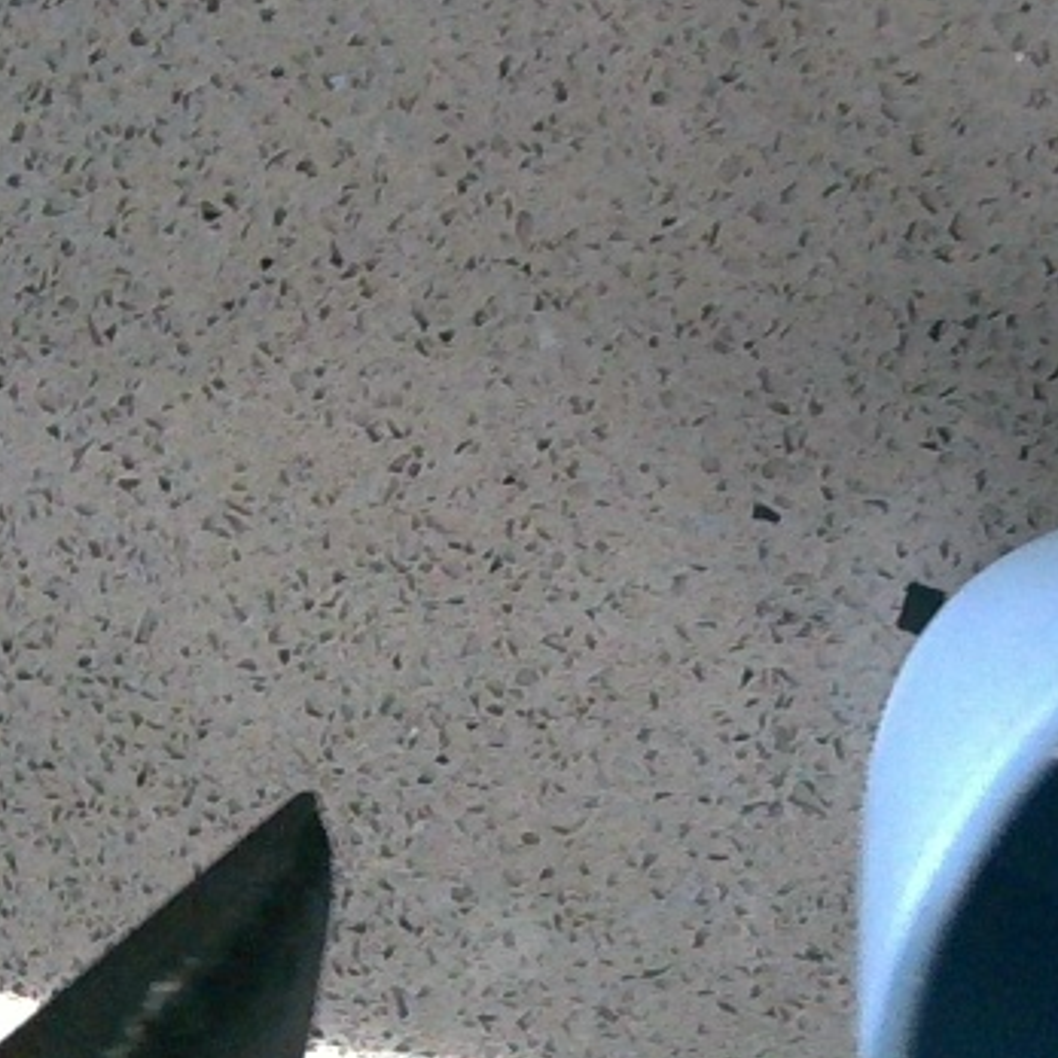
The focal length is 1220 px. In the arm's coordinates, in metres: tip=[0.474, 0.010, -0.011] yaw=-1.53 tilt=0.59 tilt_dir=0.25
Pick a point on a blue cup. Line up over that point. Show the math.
Blue cup: at (955, 843)
Spot straight below the gripper: (775, 759)
Offset right in the image ≈ 0.012 m
Offset up in the image ≈ 0.006 m (measured parallel to the ground, though from here the point appears below the landing spot)
Image right, in the arm's axes = (cos(yaw), sin(yaw)) = (cos(-1.53), sin(-1.53)) = (0.041, -0.999)
Image up, in the arm's axes = (-sin(yaw), cos(yaw)) = (0.999, 0.041)
Move = offset right · image right + offset up · image up = 0.012 · (0.041, -0.999) + 0.006 · (0.999, 0.041) = (0.006, -0.012) m
Target = tip + move = (0.474, 0.010) + (0.006, -0.012) = (0.480, -0.002) m
Length of the move = √(0.006² + (-0.012)²) = 0.013 m
Lined up already (within 0.02 m)? 0.013 < 0.02, so yes
